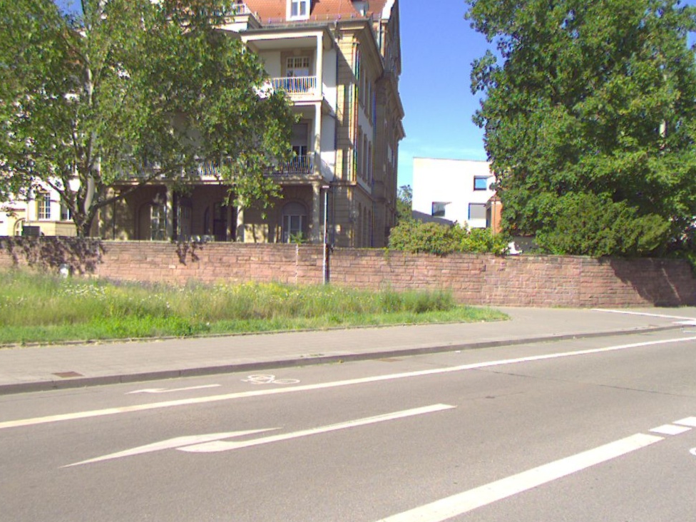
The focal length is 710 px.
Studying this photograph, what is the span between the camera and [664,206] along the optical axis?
3435cm

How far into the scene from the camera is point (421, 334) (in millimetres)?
16631

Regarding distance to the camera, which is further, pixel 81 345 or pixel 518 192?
pixel 518 192

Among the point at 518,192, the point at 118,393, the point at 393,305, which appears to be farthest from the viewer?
the point at 518,192

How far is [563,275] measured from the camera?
3296 cm

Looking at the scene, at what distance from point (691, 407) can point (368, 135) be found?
4184 cm

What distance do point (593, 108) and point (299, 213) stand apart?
17.3 metres

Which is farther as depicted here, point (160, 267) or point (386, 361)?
point (160, 267)

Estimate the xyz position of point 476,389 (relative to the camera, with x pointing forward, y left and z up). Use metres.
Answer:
(9.82, -1.70, -1.68)

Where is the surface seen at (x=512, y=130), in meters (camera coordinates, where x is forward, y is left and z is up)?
(41.59, -9.07, 7.04)

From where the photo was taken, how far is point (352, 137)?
1680 inches

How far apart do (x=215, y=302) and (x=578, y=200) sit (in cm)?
2270

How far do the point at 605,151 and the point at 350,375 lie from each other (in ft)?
88.8

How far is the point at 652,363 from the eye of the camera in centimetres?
1372

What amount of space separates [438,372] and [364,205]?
36.0 metres

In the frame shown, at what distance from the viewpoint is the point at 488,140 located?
137ft

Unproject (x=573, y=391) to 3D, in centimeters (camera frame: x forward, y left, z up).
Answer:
(992, -297, -169)

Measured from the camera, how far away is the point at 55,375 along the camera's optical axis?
902cm

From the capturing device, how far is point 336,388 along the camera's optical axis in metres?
9.57

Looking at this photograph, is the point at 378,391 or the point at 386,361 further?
the point at 386,361

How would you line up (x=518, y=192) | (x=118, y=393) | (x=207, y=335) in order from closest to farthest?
(x=118, y=393) < (x=207, y=335) < (x=518, y=192)

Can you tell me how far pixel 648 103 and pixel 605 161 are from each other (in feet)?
9.52

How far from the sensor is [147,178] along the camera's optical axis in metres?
41.2
